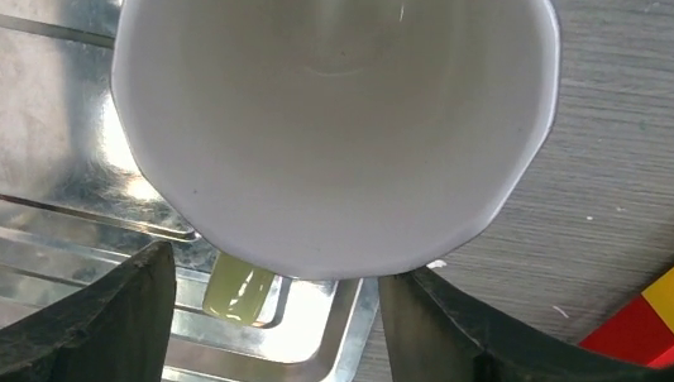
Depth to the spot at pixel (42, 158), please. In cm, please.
Somewhere near 23.6 cm.
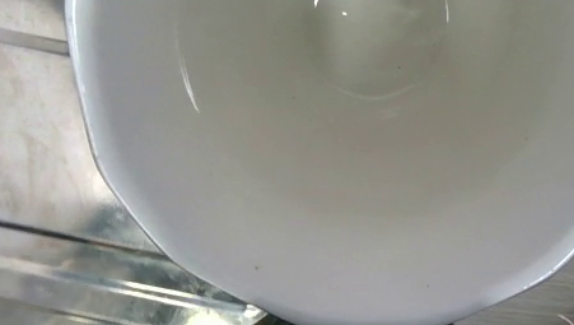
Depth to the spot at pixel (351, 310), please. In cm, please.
Somewhere near 9.0 cm.
